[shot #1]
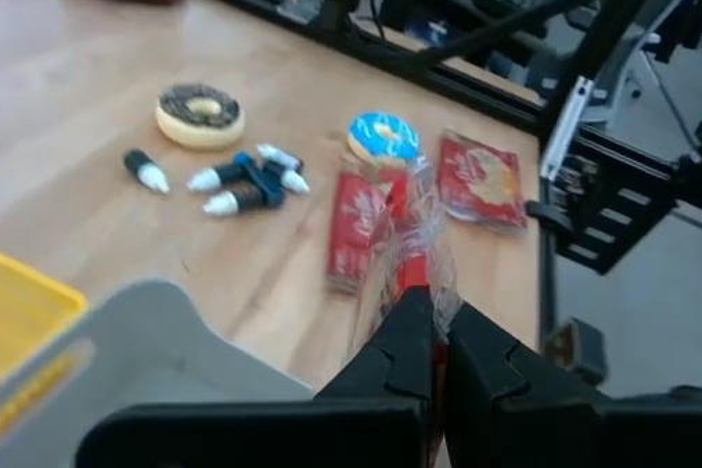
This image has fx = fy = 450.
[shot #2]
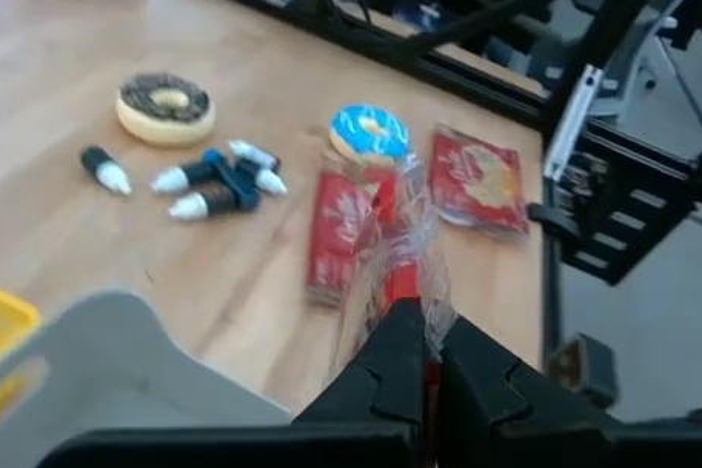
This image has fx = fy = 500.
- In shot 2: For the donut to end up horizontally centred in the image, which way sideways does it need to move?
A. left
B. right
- B
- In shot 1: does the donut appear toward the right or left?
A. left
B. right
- A
